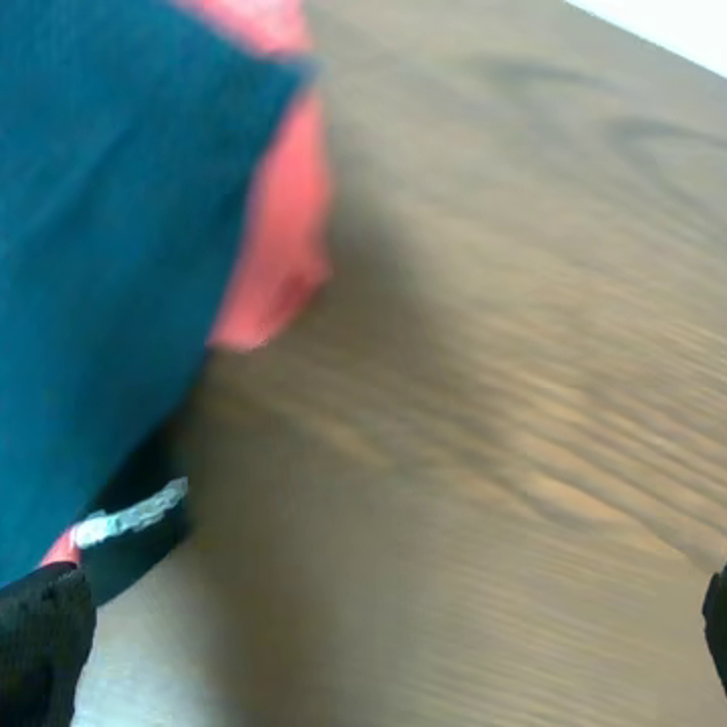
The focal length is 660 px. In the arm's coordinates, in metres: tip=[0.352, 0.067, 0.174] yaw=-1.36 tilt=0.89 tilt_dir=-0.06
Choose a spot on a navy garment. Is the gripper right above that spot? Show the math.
Navy garment: pixel (9, 144)
Going straight down, the gripper lands at: (255, 617)
Error right in the picture ≈ -0.111 m
Error up in the picture ≈ 0.164 m
Picture right, in the arm's axes = (cos(yaw), sin(yaw)) = (cos(-1.36), sin(-1.36)) = (0.209, -0.978)
Picture up, in the arm's axes = (-sin(yaw), cos(yaw)) = (0.978, 0.209)
Move = error right * picture right + error up * picture up = -0.111 * (0.209, -0.978) + 0.164 * (0.978, 0.209) = (0.137, 0.143) m
New position = tip + move = (0.352, 0.067) + (0.137, 0.143) = (0.489, 0.210) m
Length of the move = sqrt(0.137^2 + 0.143^2) = 0.198 m
Lined up (within 0.02 m)? 0.198 >= 0.02, so no
